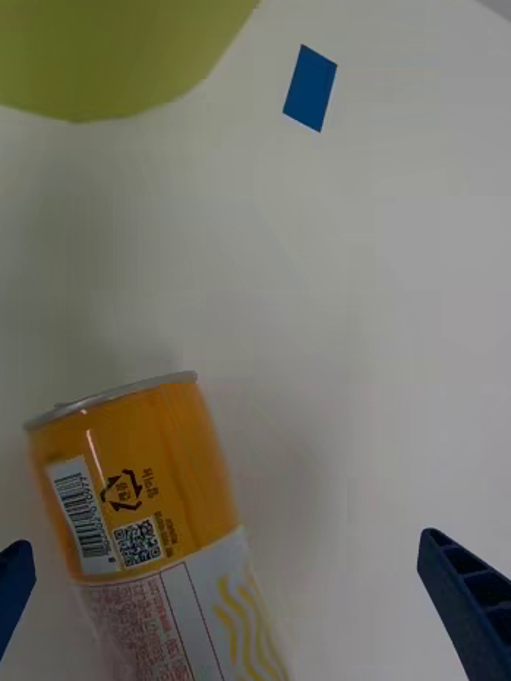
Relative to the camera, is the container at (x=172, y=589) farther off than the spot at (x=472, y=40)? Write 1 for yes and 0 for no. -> 0
